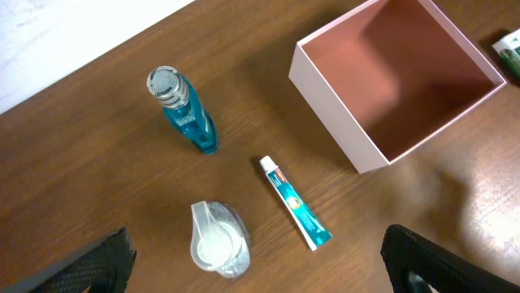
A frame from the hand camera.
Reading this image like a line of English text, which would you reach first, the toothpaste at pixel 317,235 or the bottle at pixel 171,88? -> the bottle
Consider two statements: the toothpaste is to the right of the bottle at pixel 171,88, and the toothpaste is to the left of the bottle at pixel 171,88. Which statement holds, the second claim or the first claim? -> the first claim
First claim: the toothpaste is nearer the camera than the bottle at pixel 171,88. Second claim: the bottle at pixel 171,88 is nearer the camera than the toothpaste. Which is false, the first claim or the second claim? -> the first claim
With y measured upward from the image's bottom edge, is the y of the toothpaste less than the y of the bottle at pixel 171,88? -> yes
